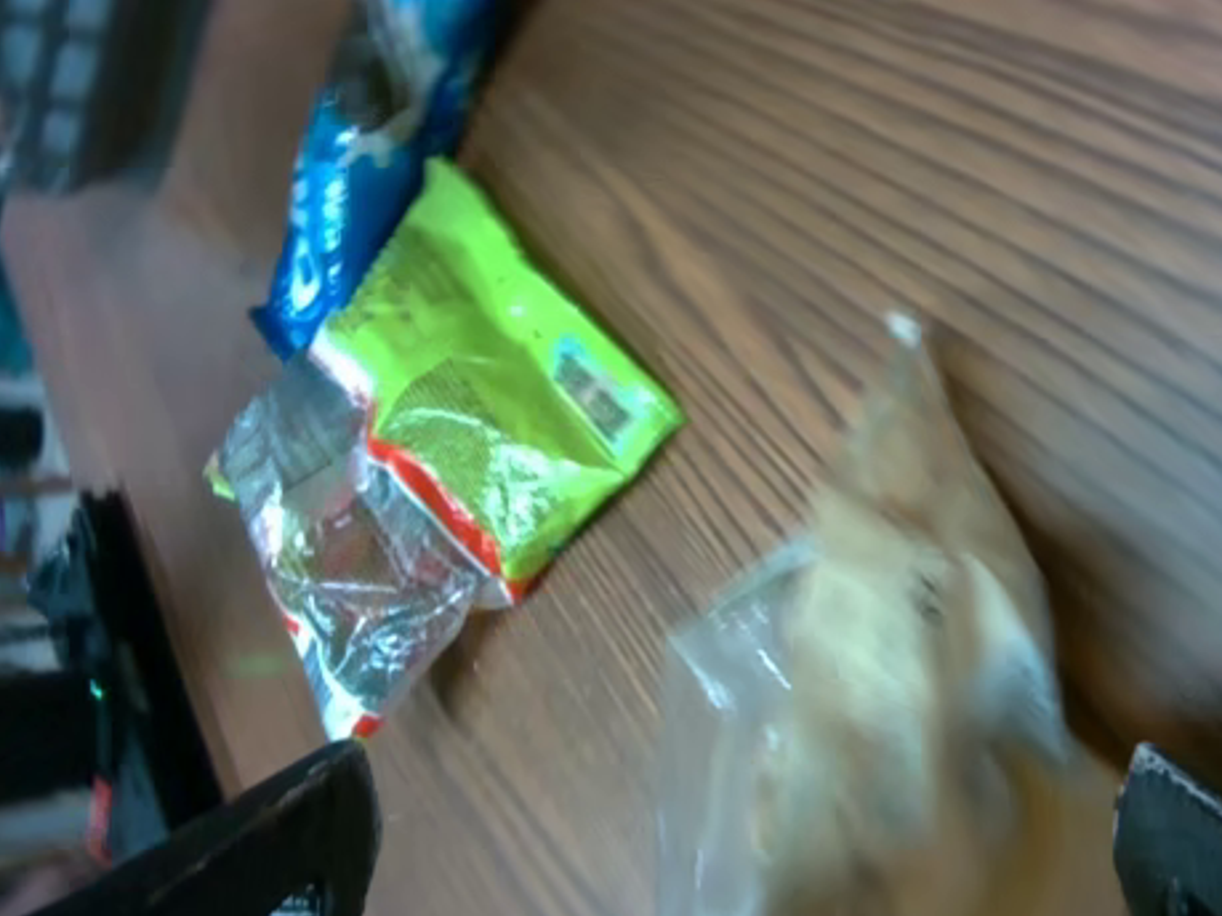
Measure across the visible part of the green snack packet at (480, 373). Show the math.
Real size ≈ 7.9 cm
Endpoints: (380, 468), (563, 296)
Size in the image = √((563 − 380)² + (468 − 296)²) = 251 px
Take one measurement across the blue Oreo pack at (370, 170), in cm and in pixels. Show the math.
Real size ≈ 4.2 cm
Endpoints: (302, 144), (418, 190)
Size in the image = √((418 − 302)² + (190 − 144)²) = 125 px
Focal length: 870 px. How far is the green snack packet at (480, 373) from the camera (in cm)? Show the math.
Distance from the camera = focal length × real size ÷ size in the image = 870 × 7.9 ÷ 251 = 27.4 cm
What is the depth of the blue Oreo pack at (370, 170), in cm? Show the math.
Distance from the camera = focal length × real size ÷ size in the image = 870 × 4.2 ÷ 125 = 29.2 cm
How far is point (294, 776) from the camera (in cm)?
8.2
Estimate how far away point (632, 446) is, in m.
0.24
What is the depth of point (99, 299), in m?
0.58
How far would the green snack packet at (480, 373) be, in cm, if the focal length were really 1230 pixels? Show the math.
Distance from the camera = focal length × real size ÷ size in the image = 1230 × 7.9 ÷ 251 = 38.7 cm
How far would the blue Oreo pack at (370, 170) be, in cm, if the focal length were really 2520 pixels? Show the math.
Distance from the camera = focal length × real size ÷ size in the image = 2520 × 4.2 ÷ 125 = 84.7 cm
